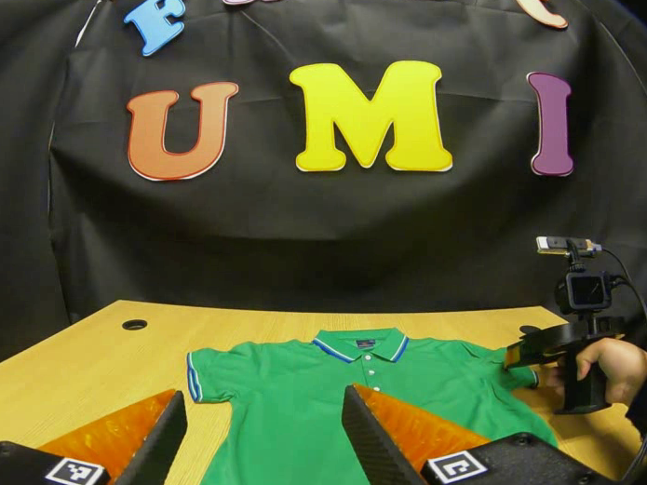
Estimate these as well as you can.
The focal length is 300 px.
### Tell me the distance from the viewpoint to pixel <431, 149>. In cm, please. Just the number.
58.1

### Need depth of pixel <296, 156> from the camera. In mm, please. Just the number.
583

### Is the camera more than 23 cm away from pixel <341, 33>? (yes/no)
yes

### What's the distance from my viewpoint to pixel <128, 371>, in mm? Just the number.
308

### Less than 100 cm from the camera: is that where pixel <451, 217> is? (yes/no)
yes

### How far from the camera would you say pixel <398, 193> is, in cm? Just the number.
59.3

